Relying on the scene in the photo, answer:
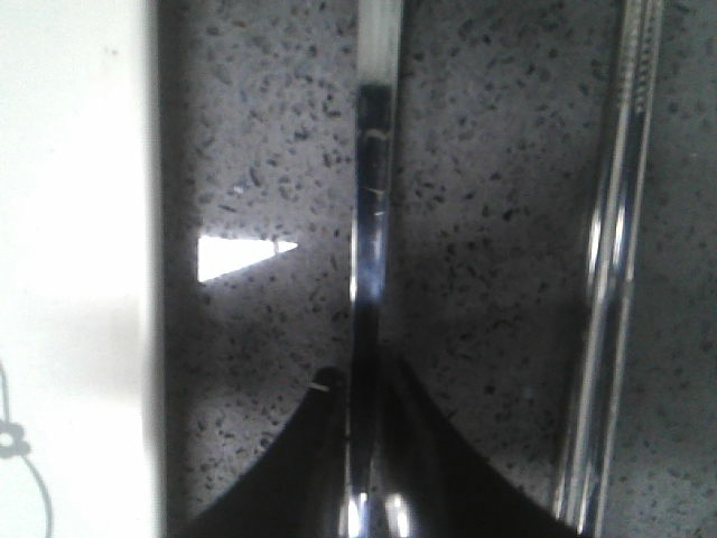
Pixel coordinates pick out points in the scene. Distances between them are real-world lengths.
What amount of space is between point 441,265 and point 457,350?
0.021m

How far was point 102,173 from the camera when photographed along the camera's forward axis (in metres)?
0.116

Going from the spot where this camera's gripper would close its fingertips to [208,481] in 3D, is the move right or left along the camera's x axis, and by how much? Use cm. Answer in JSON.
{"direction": "left", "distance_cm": 3.9}

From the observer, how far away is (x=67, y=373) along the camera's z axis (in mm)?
127

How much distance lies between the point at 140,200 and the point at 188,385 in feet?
0.145

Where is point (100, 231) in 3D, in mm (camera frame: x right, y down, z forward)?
(-55, -5, 119)

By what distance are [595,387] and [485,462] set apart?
2.49 inches

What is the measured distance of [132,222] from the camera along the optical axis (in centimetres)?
11.8

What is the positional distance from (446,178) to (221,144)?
1.91 inches

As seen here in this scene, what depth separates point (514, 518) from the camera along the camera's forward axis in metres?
0.063

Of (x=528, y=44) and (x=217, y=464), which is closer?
(x=528, y=44)

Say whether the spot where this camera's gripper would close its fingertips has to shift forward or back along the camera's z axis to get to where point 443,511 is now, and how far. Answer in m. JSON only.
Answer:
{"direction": "back", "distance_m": 0.051}

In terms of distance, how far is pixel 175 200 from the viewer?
120mm

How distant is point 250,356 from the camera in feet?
0.419

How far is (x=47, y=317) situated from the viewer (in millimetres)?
124

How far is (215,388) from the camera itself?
0.425ft

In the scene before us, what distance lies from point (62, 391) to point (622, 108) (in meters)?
0.138

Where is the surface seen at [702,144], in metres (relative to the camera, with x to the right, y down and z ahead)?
(0.073, -0.023, 0.116)

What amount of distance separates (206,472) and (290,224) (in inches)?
2.54

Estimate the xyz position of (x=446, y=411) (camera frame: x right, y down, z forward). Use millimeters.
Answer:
(22, 37, 131)

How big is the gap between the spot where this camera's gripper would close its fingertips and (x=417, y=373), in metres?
0.017

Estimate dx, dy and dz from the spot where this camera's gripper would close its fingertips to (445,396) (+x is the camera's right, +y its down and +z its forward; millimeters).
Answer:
(18, 1, 13)

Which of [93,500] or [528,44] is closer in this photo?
[528,44]

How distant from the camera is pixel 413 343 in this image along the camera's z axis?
0.127 metres
